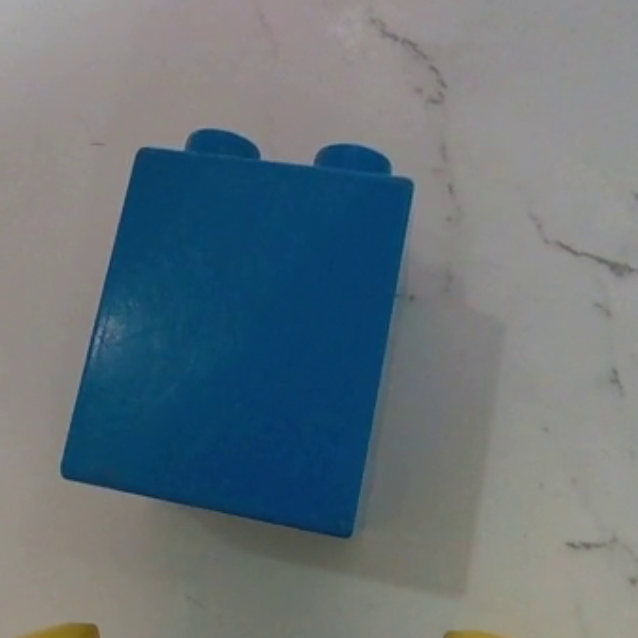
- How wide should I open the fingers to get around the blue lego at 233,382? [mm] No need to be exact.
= 31
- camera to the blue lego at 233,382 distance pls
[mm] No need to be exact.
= 78
